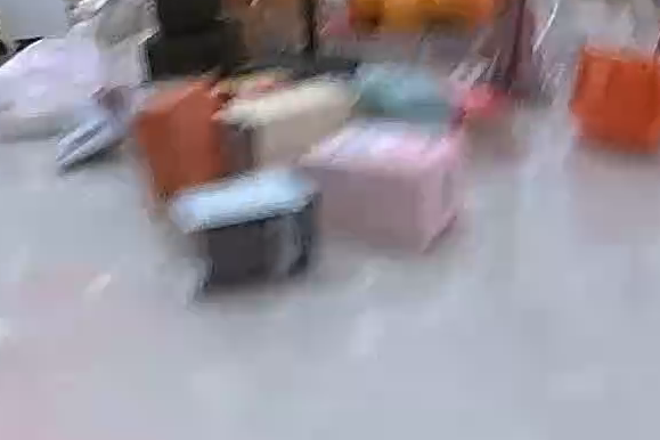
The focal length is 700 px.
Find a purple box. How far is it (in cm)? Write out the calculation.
Location: (388, 179)
Endpoints: (304, 173), (460, 195)
Size in pixels = √((460 − 304)² + (195 − 173)²) = 158 px
True size ≈ 8.7 cm
Distance from the camera = focal length × true size ÷ size in pixels = 700 × 8.7 ÷ 158 = 38.5 cm
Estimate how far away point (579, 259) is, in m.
0.346
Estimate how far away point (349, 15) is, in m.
0.814
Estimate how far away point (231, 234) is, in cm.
32.8
